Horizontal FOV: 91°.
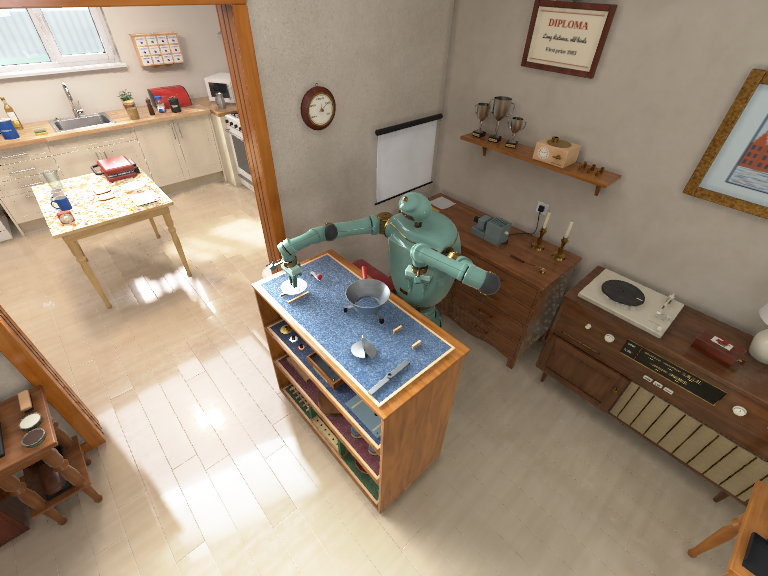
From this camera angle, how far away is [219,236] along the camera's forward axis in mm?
4029

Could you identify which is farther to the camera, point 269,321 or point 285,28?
point 269,321

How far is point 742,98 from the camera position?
5.339 feet

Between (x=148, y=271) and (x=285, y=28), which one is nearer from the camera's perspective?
(x=285, y=28)

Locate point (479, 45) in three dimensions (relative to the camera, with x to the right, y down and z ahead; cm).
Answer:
(61.2, -155.3, 241.4)

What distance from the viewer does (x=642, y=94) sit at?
74.71 inches

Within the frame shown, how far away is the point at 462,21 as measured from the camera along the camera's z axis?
7.976 ft

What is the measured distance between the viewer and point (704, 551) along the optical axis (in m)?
1.807

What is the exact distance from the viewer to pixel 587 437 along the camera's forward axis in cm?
235.6

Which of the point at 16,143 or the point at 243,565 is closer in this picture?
the point at 243,565

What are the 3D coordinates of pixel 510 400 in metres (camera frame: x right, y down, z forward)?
(0.856, 0.761, 2.550)

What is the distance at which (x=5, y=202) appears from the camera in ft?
12.131

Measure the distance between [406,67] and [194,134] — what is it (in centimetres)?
325.5

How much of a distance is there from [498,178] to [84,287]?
361.9 cm

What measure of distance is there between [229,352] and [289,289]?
1280mm

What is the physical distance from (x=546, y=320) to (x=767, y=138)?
149.3 centimetres

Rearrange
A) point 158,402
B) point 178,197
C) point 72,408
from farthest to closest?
1. point 178,197
2. point 158,402
3. point 72,408

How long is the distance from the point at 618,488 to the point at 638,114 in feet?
6.669

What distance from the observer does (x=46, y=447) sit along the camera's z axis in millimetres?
1602

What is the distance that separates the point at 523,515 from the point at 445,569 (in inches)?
19.94

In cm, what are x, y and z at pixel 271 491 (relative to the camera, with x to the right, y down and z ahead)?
(-61.7, 111.6, 206.8)

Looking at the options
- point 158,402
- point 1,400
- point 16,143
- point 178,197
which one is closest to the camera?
point 1,400

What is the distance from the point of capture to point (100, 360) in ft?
8.944
